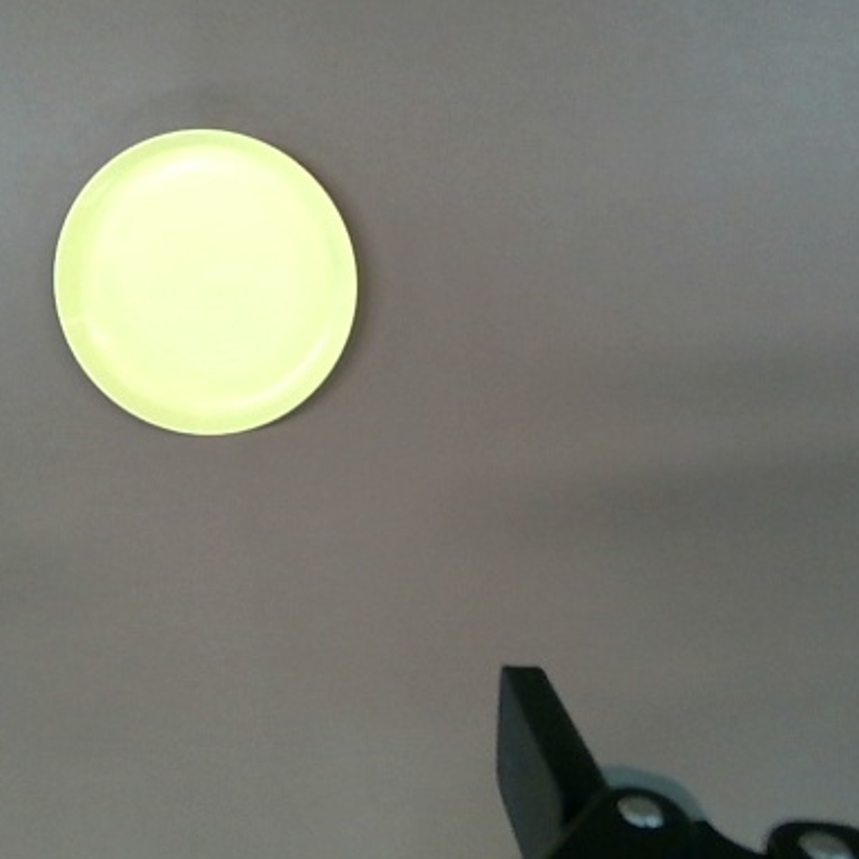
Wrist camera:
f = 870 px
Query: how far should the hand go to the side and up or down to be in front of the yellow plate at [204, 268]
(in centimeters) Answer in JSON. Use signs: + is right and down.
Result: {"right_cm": -5.2, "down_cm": -8.1}
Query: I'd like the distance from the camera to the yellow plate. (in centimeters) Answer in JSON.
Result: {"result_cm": 53.8}
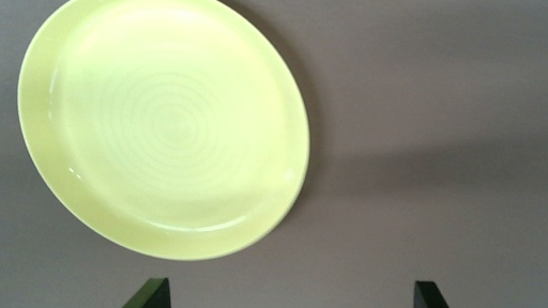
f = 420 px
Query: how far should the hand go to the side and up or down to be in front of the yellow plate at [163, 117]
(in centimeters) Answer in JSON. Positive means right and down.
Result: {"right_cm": -9.4, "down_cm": -6.2}
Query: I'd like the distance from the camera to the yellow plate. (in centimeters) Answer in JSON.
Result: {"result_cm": 27.3}
